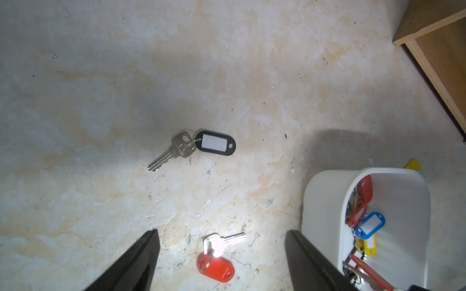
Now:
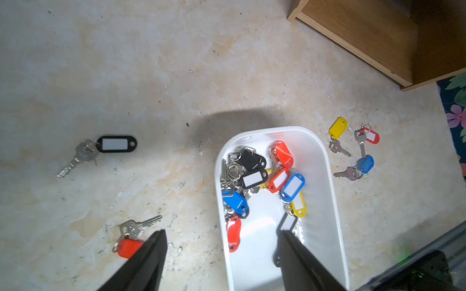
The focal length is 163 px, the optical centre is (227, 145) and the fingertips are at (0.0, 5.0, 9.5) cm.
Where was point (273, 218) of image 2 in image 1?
[345, 251]
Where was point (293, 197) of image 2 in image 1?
[370, 235]
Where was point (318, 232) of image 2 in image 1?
[386, 275]
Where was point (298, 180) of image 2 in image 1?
[377, 219]
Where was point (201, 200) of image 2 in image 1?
[283, 222]
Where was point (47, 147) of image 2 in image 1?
[141, 130]
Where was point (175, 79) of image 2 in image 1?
[283, 81]
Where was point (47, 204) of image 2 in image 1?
[131, 200]
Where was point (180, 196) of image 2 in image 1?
[266, 214]
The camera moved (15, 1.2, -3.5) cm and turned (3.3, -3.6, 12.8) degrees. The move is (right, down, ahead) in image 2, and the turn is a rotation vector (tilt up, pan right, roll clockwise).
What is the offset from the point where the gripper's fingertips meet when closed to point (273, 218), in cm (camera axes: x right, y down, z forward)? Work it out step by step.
Match in image 1: (345, 251)
Lens distortion: small
Corrected for the turn = (345, 251) rotated by (-3.3, 3.6, -12.8) degrees = (390, 238)
Shift in x = 390 - 273 = 117 px
Pixels from centre = 390 - 227 = 163 px
Depth = (focal length * move right - pixels from centre * move ahead) / shift = (163 * 15 - 163 * (-3.5)) / 117 = (2445 - (-570.5)) / 117 = 3015.5 / 117 = 25.8 cm
Right of the camera: about 7.3 cm
Down from the camera: about 10.8 cm
Offset = (right, down, depth) - fingertips = (7.3, 10.8, 25.8) - (0.0, 5.0, 9.5) = (7.3, 5.8, 16.3) cm
Between the fingers? no
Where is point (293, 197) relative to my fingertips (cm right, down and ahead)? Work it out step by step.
Match in image 1: (370, 235)
Lens distortion: small
Corrected for the turn = (370, 235) rotated by (-3.3, 3.6, -12.8) degrees = (414, 215)
Shift in x = 414 - 293 = 121 px
Pixels from centre = 414 - 227 = 187 px
Depth = (focal length * move right - pixels from centre * move ahead) / shift = (163 * 15 - 187 * (-3.5)) / 121 = (2445 - (-654.5)) / 121 = 3099.5 / 121 = 25.6 cm
Right of the camera: about 10.3 cm
Down from the camera: about 7.6 cm
Offset = (right, down, depth) - fingertips = (10.3, 7.6, 25.6) - (0.0, 5.0, 9.5) = (10.3, 2.6, 16.1) cm
Between the fingers? no
